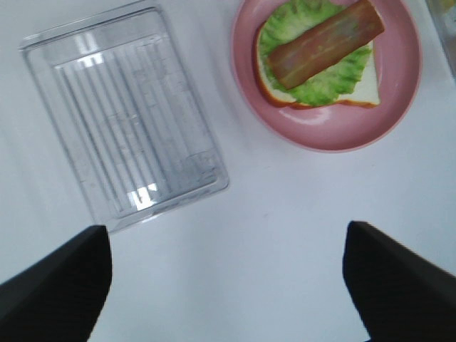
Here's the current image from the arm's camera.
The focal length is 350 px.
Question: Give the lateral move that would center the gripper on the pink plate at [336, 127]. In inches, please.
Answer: 5.0 in right

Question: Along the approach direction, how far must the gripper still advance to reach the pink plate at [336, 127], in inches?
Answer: 10.9 in

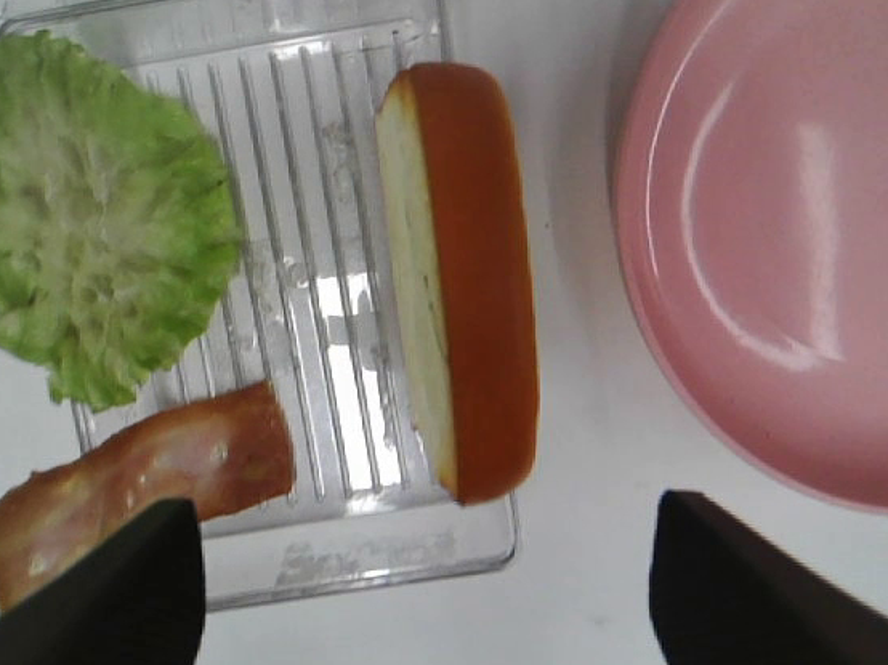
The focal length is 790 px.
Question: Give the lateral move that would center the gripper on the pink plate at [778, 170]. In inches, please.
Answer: 4.9 in right

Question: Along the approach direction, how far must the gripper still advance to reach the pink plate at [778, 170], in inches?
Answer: 6.9 in

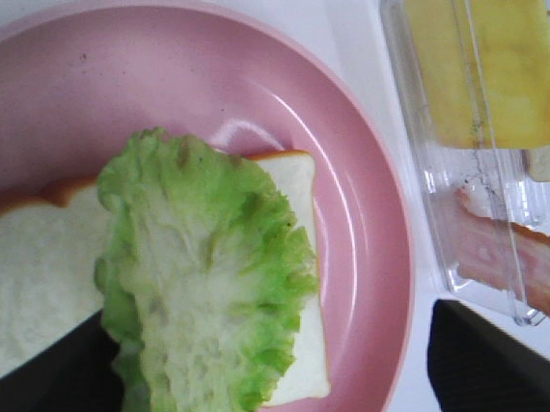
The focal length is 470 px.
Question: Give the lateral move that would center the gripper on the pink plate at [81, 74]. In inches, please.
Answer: 2.6 in left

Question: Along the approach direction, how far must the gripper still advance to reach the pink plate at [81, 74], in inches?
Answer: 2.5 in

